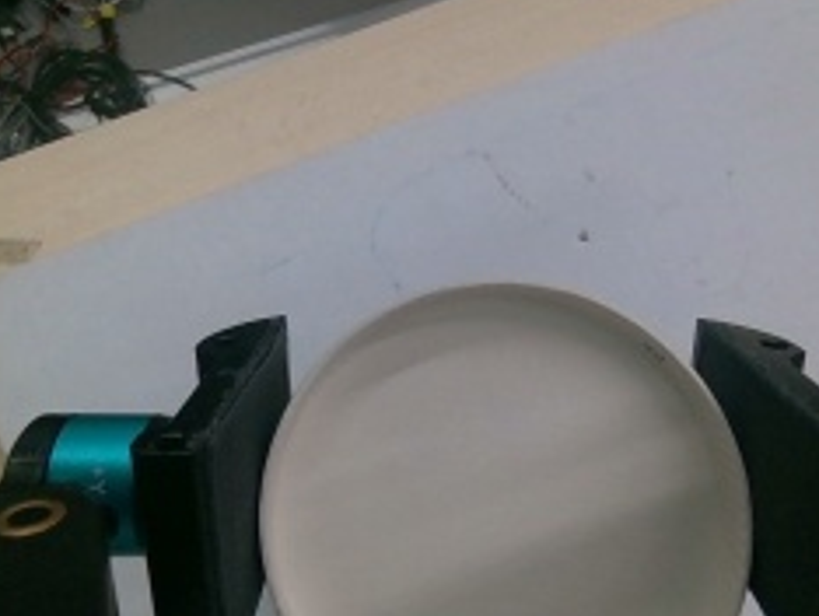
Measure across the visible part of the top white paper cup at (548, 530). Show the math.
Actual size ≈ 5.7 cm
Endpoints: (260, 530), (747, 530)
Size in the image = 747 - 260 = 487 px
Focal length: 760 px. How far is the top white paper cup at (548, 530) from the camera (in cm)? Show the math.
Depth = focal length · actual size / size in the image = 760 · 5.7 / 487 = 8.9 cm
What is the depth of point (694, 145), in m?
0.374
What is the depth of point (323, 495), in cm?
9.1
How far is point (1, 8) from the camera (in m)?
1.107
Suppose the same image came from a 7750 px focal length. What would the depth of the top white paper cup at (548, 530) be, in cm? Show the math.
Depth = focal length · actual size / size in the image = 7750 · 5.7 / 487 = 90.7 cm
